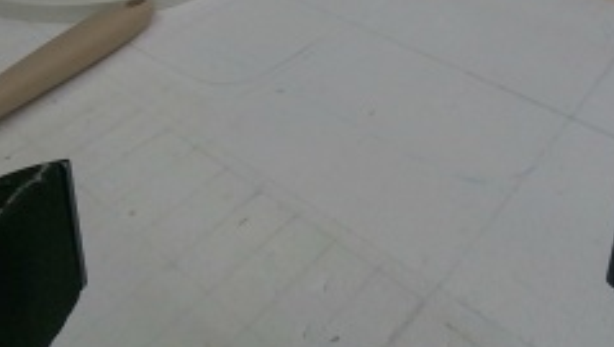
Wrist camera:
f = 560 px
### Estimate how far from the lens point (420, 338) is. Report lengths in cm. Answer in a sentence.
Along the camera's viewing axis, point (420, 338) is 18.2 cm out.

### Depth reading at point (1, 217) in cm? Answer in a sentence.
The z-distance from the camera to point (1, 217) is 7.3 cm.

### Who's closer to the camera, point (569, 178) or point (93, 327)? Answer in a sentence.
Between point (569, 178) and point (93, 327), the one closer to the camera is point (93, 327).

### Is point (558, 307) more remote from the camera than point (286, 186)?
No.

### Camera-to-point (381, 253) range in cm? Answer in a sentence.
Point (381, 253) has a depth from the camera of 20.5 cm.

### Measure the straight-line distance from point (420, 338) to point (93, 327). Report lengths in cm. Answer in a sentence.
The estimated distance from point (93, 327) to point (420, 338) is 10.6 cm.

